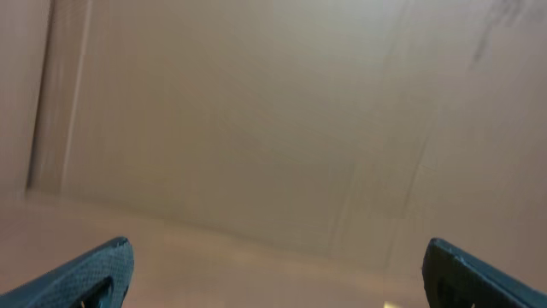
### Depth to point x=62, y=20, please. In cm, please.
58.2 centimeters

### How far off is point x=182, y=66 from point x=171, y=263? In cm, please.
39.5 centimeters

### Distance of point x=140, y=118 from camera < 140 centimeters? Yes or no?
yes

